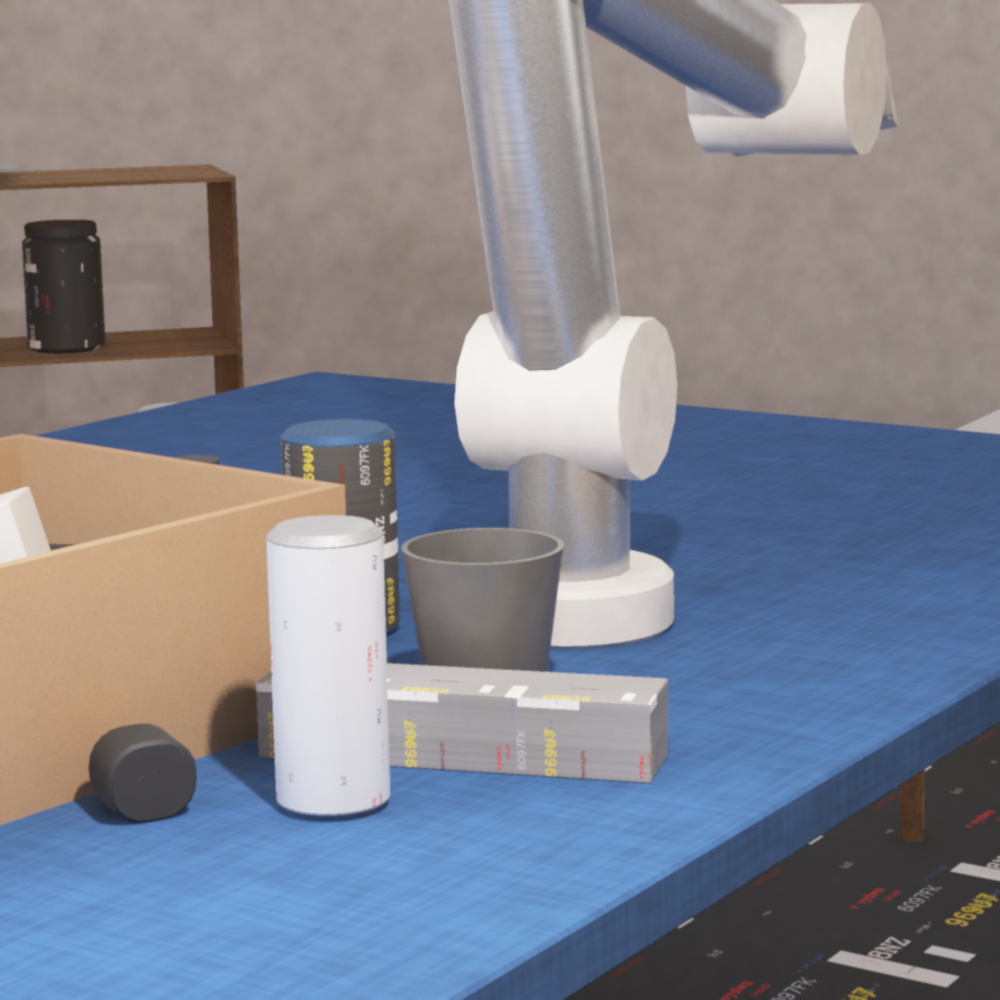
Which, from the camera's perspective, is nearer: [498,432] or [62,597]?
[62,597]

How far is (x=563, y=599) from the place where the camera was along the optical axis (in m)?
1.437

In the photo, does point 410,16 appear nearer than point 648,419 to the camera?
No

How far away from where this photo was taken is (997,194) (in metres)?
4.637

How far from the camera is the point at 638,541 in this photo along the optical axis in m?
1.717

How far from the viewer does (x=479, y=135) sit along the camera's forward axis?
138.3 centimetres

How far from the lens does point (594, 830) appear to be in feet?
3.762

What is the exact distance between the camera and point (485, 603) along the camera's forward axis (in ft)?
4.183

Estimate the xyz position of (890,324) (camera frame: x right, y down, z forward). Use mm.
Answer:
(713, -321, 4634)

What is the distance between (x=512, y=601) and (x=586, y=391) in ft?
0.610

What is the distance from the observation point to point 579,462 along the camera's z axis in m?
1.444

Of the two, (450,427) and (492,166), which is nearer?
(492,166)

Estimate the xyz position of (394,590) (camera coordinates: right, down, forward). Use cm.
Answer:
(-6.2, 5.3, 148.2)

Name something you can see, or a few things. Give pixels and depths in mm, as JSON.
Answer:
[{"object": "charger", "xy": [142, 773], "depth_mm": 1161}, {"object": "box", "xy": [516, 722], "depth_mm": 1220}]

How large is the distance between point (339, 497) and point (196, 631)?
0.116 meters

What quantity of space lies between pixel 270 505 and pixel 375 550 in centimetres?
14.4

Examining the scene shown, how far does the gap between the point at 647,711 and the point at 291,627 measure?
17.8cm

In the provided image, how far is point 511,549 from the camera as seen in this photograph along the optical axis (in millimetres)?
1345
